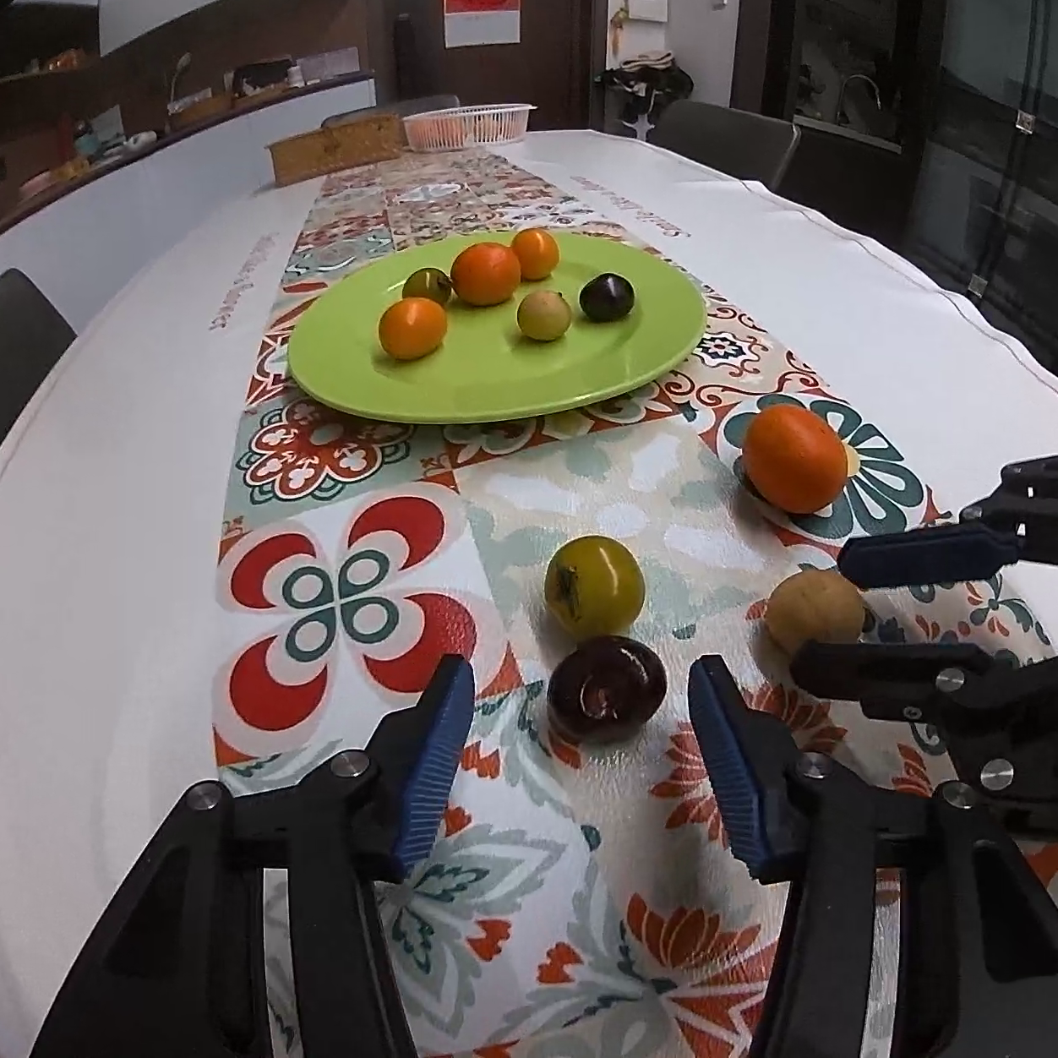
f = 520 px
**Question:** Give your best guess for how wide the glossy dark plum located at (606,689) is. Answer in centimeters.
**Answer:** 2.9 centimeters

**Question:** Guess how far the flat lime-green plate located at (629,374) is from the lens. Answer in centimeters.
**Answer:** 19.9 centimeters

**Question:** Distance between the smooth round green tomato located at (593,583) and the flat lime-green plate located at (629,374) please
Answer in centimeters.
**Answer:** 10.2 centimeters

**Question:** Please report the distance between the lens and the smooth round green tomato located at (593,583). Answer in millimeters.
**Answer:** 134 millimeters

